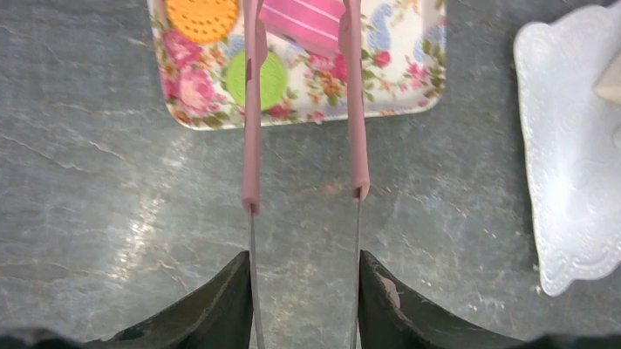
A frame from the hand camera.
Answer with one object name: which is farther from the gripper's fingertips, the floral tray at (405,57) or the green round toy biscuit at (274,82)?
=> The floral tray.
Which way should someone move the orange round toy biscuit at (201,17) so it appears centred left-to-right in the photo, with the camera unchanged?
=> Right.
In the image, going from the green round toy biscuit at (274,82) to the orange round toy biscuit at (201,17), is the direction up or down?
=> Up.
